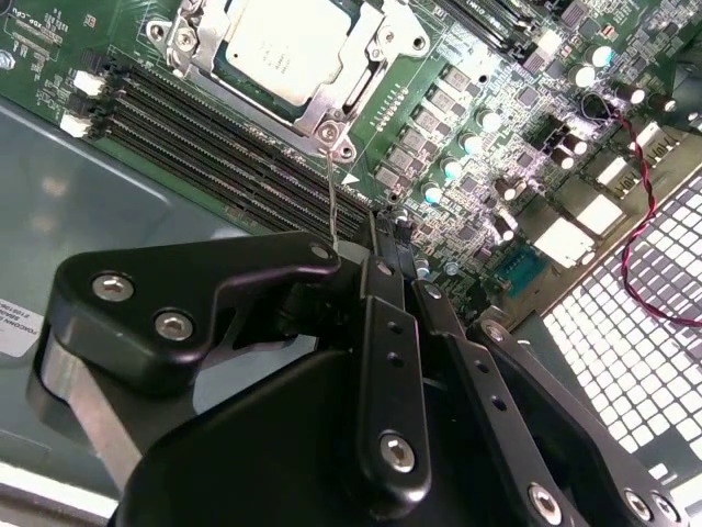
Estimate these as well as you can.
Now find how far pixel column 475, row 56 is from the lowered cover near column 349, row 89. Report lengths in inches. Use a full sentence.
The vector from the lowered cover near column 349, row 89 to pixel column 475, row 56 has a length of 2.2 inches.
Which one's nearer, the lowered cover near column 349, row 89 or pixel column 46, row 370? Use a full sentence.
From the camera's viewpoint, the closer of the lowered cover near column 349, row 89 and pixel column 46, row 370 is pixel column 46, row 370.
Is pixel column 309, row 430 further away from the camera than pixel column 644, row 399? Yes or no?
no
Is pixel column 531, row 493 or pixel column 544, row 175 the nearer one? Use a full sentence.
Of pixel column 531, row 493 and pixel column 544, row 175, the lower depth value goes to pixel column 531, row 493.
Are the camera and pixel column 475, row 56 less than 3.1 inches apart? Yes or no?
no
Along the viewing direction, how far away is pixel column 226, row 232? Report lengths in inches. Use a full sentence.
In camera coordinates, pixel column 226, row 232 has a depth of 8.6 inches.
